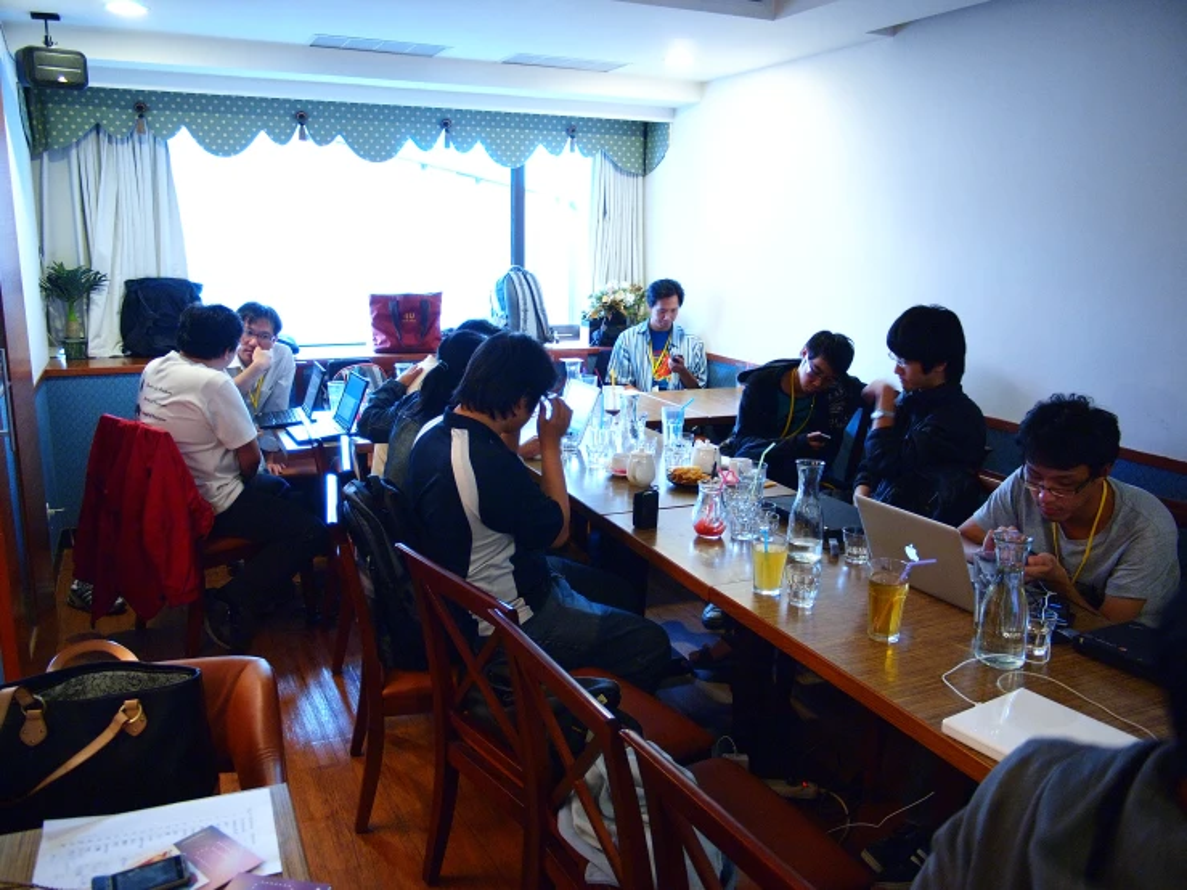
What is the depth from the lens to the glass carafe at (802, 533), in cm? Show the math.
Opposite edges: (807, 459), (802, 608)
Physical size parallel to the image plane ≈ 36.0 cm
Size in the image = √((807 − 802)² + (608 − 459)²) = 149 px
Focal length ≈ 910 px
Distance from the camera = focal length × physical size ÷ size in the image = 910 × 36.0 ÷ 149 = 219.9 cm
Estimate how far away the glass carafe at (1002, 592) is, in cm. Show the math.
Opposite edges: (1009, 529), (998, 669)
Physical size parallel to the image plane ≈ 25.5 cm
Size in the image = √((1009 − 998)² + (669 − 529)²) = 140 px
Distance from the camera = focal length × physical size ÷ size in the image = 910 × 25.5 ÷ 140 = 165.8 cm
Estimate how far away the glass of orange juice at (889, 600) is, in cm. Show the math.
Opposite edges: (892, 558), (879, 641)
Physical size parallel to the image plane ≈ 16.1 cm
Size in the image = √((892 − 879)² + (641 − 558)²) = 84 px
Distance from the camera = focal length × physical size ÷ size in the image = 910 × 16.1 ÷ 84 = 174.4 cm
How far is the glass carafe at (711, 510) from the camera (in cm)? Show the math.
Opposite edges: (706, 481), (711, 540)
Physical size parallel to the image plane ≈ 15.3 cm
Size in the image = √((711 − 706)² + (540 − 481)²) = 59 px
Distance from the camera = focal length × physical size ÷ size in the image = 910 × 15.3 ÷ 59 = 236.0 cm
